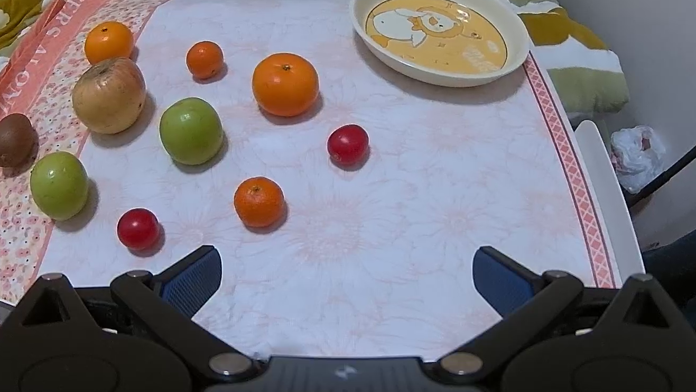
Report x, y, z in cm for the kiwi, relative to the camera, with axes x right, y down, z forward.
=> [-32.4, -1.3, 28.4]
